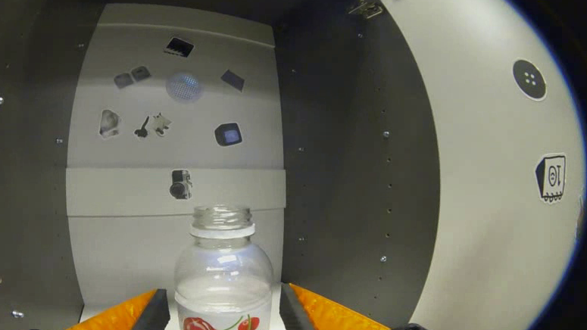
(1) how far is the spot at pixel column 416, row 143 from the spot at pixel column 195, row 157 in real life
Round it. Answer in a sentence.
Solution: Between the spot at pixel column 195, row 157 and the spot at pixel column 416, row 143, the distance is 29 centimeters.
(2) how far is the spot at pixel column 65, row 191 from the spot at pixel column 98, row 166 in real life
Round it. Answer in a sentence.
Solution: Between the spot at pixel column 98, row 166 and the spot at pixel column 65, row 191, the distance is 6 centimeters.
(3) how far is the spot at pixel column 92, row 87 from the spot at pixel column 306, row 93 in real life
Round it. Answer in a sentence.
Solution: Between the spot at pixel column 306, row 93 and the spot at pixel column 92, row 87, the distance is 34 centimeters.
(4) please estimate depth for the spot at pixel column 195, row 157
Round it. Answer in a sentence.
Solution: The estimated depth of the spot at pixel column 195, row 157 from the camera is 34 centimeters.
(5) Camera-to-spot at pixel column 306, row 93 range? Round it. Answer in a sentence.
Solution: The camera sees the spot at pixel column 306, row 93 at a depth of 39 centimeters.
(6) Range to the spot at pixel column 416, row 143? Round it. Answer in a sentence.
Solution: From where the picture was taken, the spot at pixel column 416, row 143 is about 24 centimeters away.
